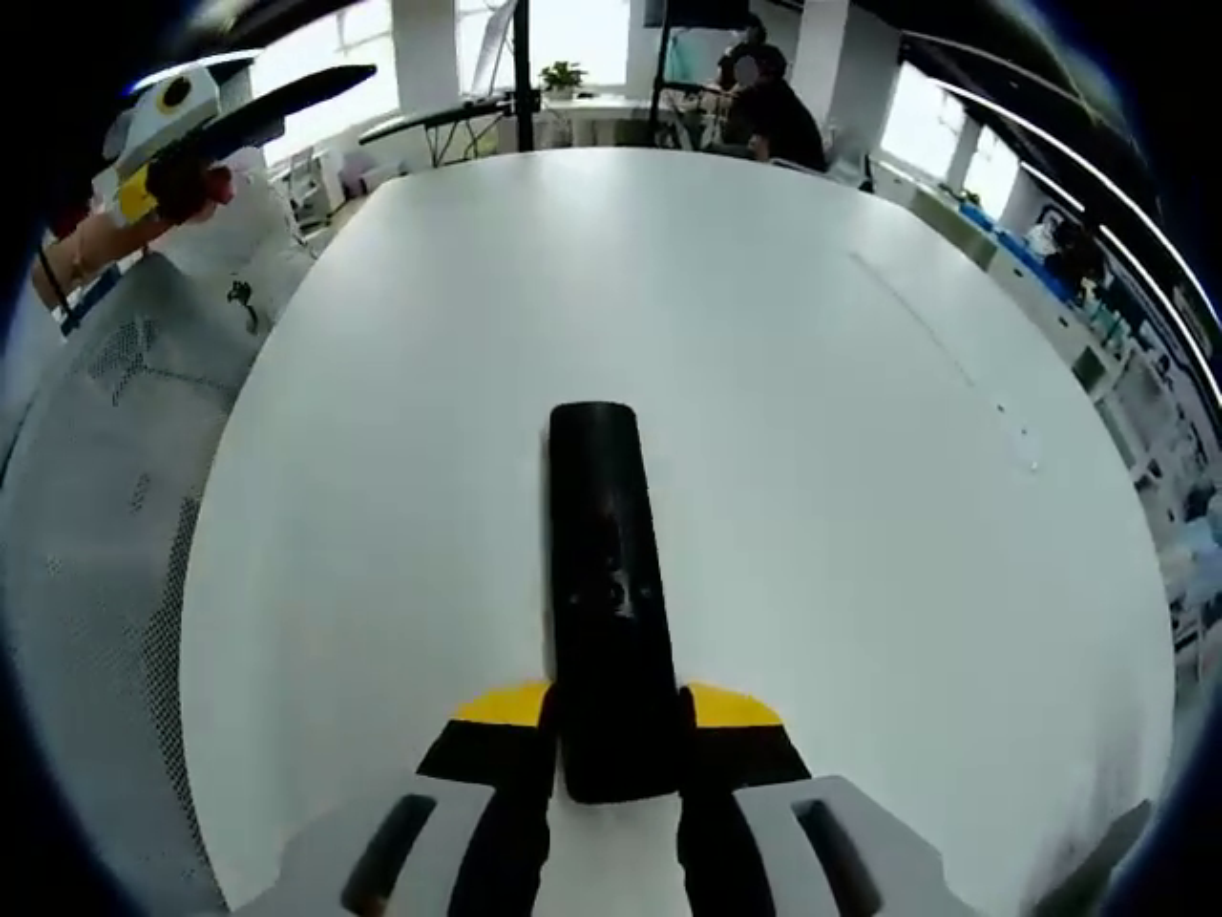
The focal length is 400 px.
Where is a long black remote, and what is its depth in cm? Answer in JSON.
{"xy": [617, 698], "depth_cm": 10.8}
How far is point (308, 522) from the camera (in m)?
0.155
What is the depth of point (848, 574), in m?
0.155
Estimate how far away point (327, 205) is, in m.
2.089
